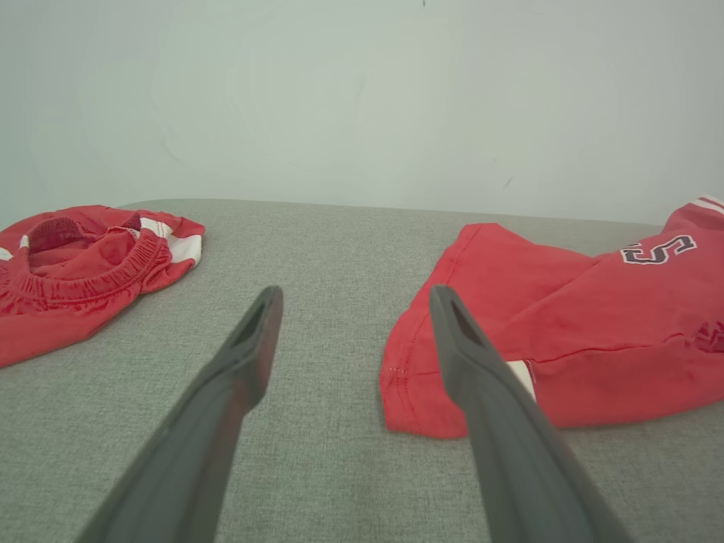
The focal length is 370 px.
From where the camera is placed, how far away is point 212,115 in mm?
590

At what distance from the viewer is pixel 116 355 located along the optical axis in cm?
22.9

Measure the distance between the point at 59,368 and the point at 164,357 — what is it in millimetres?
66

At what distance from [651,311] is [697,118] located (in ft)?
1.897

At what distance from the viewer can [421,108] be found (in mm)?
592

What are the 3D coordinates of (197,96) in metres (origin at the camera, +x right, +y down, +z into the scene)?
(-0.262, -0.280, 0.576)

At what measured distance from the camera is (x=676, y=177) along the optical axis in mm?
646

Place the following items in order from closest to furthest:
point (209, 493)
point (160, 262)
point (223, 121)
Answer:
point (209, 493), point (160, 262), point (223, 121)

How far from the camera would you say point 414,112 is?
1.950ft

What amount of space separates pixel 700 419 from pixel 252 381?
276mm

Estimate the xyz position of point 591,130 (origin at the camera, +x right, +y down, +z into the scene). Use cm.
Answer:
(38.2, -23.5, 61.0)

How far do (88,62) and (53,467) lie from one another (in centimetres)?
63.3

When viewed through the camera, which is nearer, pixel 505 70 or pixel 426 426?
pixel 426 426

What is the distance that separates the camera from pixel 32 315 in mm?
230

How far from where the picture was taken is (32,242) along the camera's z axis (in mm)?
315

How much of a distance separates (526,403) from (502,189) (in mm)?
648

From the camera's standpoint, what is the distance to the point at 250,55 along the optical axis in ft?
1.812

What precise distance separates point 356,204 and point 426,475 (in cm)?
53.6

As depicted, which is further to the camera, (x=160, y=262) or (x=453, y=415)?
(x=160, y=262)

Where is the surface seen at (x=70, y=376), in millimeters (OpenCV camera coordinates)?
(-183, 66, 214)

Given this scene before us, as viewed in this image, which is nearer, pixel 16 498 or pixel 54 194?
pixel 16 498

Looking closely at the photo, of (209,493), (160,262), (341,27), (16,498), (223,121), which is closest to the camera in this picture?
(209,493)

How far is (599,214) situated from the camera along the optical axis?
26.72 inches
